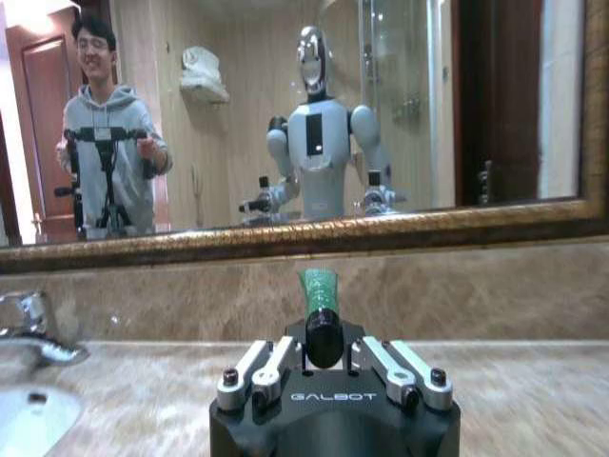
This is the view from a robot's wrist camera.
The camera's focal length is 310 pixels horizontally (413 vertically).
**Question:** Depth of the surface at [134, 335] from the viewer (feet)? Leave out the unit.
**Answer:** 2.2

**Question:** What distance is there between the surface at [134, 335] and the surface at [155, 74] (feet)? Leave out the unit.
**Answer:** 6.4

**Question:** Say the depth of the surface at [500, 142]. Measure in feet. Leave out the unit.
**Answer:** 4.6

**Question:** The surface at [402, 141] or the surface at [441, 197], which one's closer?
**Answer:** surface at [441, 197]

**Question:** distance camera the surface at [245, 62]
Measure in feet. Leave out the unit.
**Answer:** 10.2

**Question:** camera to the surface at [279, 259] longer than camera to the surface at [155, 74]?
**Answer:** no

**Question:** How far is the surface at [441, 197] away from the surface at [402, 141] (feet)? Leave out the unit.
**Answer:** 1.9

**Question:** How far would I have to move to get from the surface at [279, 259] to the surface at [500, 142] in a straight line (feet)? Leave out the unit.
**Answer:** 4.2

